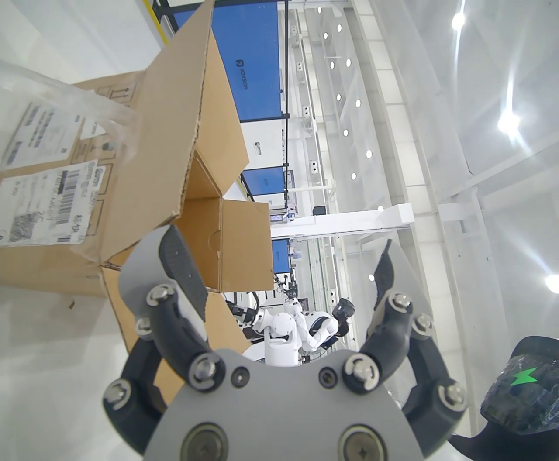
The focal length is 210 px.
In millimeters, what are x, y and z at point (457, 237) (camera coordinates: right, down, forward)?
(3551, 158, 4192)

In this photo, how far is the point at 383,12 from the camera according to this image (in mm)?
4711

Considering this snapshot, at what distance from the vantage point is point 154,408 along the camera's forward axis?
0.216 feet

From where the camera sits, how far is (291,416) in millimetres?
51

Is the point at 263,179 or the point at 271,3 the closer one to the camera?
the point at 271,3

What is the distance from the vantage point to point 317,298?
22.326 feet

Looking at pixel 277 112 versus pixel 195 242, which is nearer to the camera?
pixel 195 242

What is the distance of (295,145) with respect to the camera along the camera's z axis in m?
6.388

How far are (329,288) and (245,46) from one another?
6306 mm

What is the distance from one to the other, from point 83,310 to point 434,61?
5.888 meters

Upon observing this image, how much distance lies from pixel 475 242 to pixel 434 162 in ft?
5.932

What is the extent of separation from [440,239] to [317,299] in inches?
153.82

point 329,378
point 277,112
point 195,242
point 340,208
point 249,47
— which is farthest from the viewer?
point 340,208

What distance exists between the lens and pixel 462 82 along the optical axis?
3.409 m

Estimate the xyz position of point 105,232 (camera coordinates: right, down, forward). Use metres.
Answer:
(-0.148, 0.002, 0.165)

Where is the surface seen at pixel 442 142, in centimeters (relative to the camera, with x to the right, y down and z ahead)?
(315.1, -176.0, 405.4)

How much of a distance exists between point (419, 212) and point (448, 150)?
4.362 ft

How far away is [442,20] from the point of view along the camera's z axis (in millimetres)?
3403

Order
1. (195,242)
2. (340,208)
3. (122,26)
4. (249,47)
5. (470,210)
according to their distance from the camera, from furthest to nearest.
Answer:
(340,208) > (470,210) > (249,47) > (122,26) > (195,242)

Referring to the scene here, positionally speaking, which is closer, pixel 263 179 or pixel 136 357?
pixel 136 357

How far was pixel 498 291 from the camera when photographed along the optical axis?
3.481 meters

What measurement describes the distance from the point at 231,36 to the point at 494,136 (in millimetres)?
4120

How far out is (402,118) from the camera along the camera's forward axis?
185.27 inches
